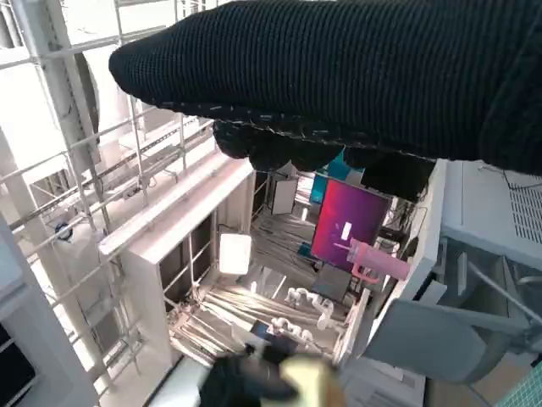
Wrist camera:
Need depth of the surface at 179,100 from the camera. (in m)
0.078 m.
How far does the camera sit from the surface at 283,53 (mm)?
64 mm.
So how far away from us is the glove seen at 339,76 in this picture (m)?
0.062 m.
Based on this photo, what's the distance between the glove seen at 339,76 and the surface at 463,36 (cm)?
2.0 cm.
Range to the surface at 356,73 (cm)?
6.1 cm.
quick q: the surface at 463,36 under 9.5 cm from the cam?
Yes.
